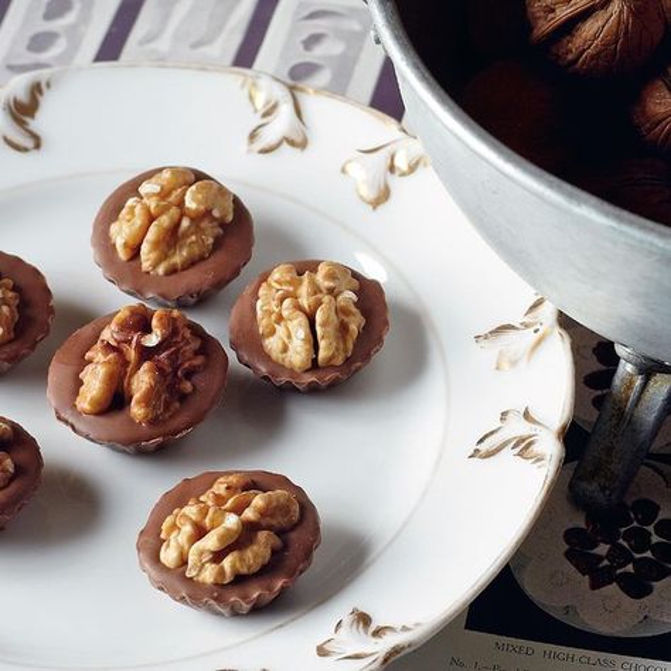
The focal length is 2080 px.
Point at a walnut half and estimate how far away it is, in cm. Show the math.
Pixel: (227, 530)
Edge pixels: (160, 558), (296, 501)
Apparent size = sqrt((296 - 160)^2 + (558 - 501)^2) = 147 px
Physical size: about 3.4 cm
Depth = focal length * physical size / apparent size = 2080 * 3.4 / 147 = 48.1 cm
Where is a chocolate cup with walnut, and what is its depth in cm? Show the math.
Pixel: (241, 585)
Edge pixels: (140, 561), (320, 540)
Apparent size = sqrt((320 - 140)^2 + (561 - 540)^2) = 181 px
Physical size: about 4.2 cm
Depth = focal length * physical size / apparent size = 2080 * 4.2 / 181 = 48.3 cm
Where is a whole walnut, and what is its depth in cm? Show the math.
Pixel: (520, 111)
Edge pixels: (480, 72), (566, 157)
Apparent size = sqrt((566 - 480)^2 + (157 - 72)^2) = 121 px
Physical size: about 2.7 cm
Depth = focal length * physical size / apparent size = 2080 * 2.7 / 121 = 46.4 cm
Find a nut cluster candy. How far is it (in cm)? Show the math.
Pixel: (230, 540)
Edge pixels: (139, 558), (319, 521)
Apparent size = sqrt((319 - 139)^2 + (558 - 521)^2) = 184 px
Physical size: about 4.2 cm
Depth = focal length * physical size / apparent size = 2080 * 4.2 / 184 = 47.5 cm
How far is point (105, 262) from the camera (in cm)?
55.1
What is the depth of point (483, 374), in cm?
53.2
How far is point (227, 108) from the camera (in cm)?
59.3
